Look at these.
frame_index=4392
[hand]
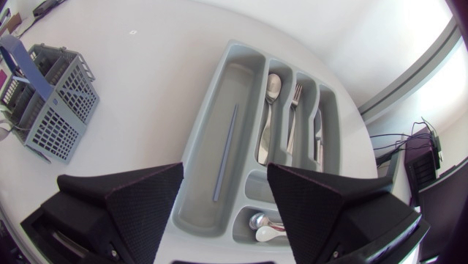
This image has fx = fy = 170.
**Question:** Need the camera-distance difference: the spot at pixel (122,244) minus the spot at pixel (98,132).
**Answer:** -0.181 m

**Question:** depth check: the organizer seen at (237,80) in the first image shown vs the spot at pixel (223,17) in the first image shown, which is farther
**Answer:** the spot at pixel (223,17) in the first image shown

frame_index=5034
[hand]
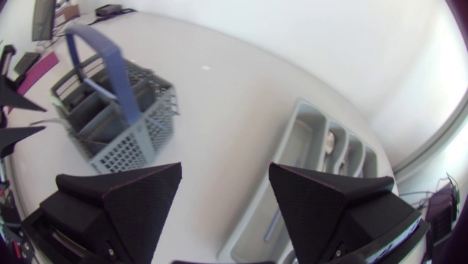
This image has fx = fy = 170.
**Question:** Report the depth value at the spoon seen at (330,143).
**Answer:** 0.336 m

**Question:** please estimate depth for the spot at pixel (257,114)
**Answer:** 0.378 m

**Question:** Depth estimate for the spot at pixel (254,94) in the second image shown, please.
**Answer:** 0.422 m

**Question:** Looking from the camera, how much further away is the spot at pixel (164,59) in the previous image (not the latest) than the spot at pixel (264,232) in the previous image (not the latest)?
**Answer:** 0.109 m

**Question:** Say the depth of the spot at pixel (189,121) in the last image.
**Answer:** 0.332 m

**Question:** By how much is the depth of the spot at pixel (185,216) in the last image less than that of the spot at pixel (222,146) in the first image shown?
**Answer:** 0.052 m

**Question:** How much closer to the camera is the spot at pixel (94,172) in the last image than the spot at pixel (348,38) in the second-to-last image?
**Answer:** 0.224 m

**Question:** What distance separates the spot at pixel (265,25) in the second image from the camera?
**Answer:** 0.538 m

